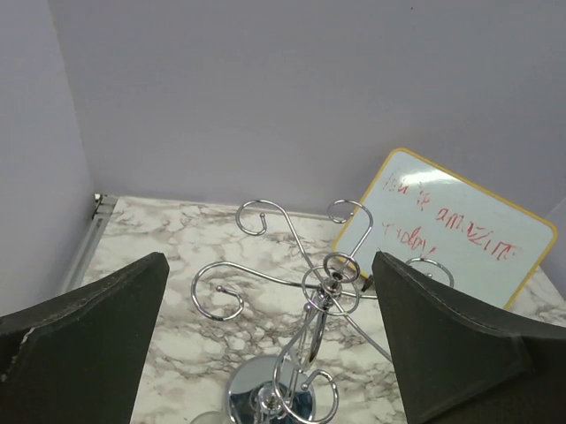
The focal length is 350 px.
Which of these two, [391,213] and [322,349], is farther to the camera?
[391,213]

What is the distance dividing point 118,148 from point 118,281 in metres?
0.71

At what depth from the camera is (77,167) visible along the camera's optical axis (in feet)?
2.29

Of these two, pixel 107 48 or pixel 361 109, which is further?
pixel 361 109

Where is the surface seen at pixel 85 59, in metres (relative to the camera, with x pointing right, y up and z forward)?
(-0.351, 0.275, 0.600)

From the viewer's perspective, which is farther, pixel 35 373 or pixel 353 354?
pixel 353 354

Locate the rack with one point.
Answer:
(328,288)

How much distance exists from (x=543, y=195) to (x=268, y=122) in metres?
0.77

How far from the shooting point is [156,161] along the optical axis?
76.0cm

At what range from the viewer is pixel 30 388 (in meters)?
0.07

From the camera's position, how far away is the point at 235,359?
58.5 centimetres

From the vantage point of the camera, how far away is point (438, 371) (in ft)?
0.29

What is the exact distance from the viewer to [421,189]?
0.72 m

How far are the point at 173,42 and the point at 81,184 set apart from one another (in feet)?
1.17

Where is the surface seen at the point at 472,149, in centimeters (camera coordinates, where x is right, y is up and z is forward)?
(43.2, 15.4, 79.5)

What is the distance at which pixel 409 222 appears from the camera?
0.73 meters

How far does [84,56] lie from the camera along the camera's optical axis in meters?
0.60

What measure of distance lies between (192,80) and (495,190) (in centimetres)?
78.5
